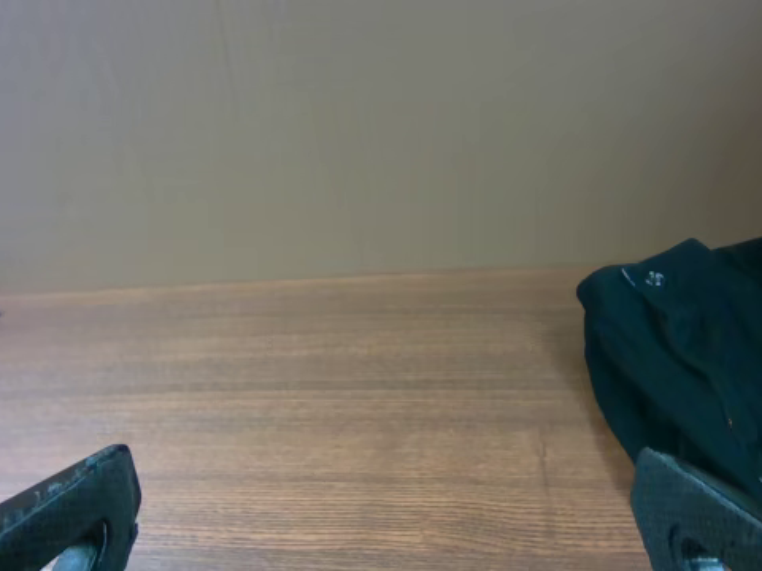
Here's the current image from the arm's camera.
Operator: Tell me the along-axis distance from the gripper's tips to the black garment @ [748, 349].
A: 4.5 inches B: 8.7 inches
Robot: B
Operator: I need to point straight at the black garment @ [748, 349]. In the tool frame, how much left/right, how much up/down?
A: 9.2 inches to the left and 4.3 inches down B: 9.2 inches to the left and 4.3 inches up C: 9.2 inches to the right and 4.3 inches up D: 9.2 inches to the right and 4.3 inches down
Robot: D
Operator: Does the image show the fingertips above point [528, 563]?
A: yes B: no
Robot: A
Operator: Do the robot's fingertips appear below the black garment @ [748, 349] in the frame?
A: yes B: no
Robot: A
